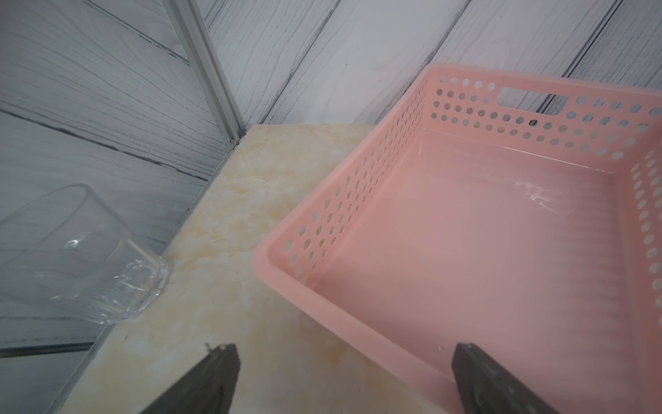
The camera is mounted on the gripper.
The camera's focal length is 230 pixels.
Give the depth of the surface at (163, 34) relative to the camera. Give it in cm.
29.3
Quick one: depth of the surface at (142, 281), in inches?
7.8
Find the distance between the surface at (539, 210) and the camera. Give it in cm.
23.6
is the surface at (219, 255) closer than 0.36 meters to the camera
Yes.
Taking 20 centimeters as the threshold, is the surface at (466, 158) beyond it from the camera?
Yes.
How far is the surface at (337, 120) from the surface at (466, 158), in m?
0.210
